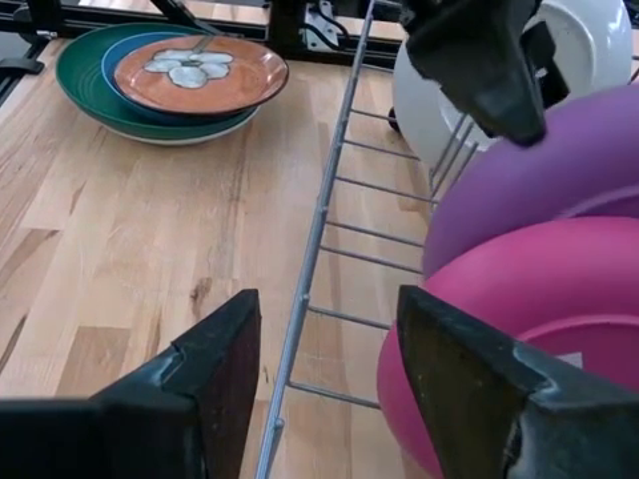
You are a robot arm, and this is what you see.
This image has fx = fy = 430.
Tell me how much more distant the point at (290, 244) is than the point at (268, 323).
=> About 6.4 cm
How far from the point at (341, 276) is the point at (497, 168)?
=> About 22.9 cm
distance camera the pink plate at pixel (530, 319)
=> About 19.4 cm
